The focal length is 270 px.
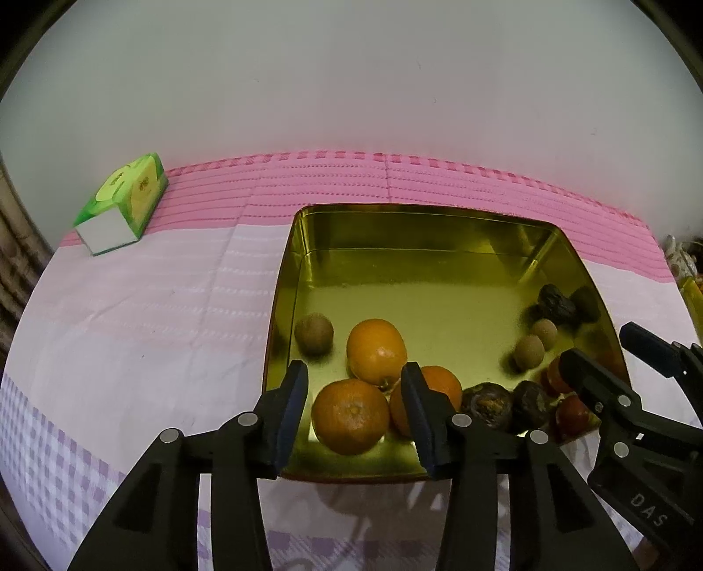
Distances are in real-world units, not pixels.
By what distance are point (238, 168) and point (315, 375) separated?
304 mm

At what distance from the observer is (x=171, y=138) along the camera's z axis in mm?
299

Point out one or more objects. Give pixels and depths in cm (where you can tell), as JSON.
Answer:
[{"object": "green tissue box", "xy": [121, 204]}, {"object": "gold tin tray", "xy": [418, 207], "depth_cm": 19.2}]

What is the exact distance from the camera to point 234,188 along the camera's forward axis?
293mm

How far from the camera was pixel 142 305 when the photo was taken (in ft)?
0.641

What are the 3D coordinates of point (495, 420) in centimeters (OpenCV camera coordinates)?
(8.1, 6.9, 12.4)

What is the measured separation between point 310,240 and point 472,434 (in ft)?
0.595

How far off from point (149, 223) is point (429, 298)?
1.124ft

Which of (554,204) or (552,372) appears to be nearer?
(552,372)

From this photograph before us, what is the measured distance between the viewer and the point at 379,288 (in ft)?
0.679

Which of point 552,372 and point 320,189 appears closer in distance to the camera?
point 552,372

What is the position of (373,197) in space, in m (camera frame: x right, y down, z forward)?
(0.024, -0.108, 0.279)

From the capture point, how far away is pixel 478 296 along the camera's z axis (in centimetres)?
20.3

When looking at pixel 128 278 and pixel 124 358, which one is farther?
pixel 128 278

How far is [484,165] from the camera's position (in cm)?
32.4

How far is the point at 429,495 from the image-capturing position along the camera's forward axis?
12.3 cm

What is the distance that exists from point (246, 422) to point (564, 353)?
15.8 cm

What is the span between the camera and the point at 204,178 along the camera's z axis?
31.3 cm
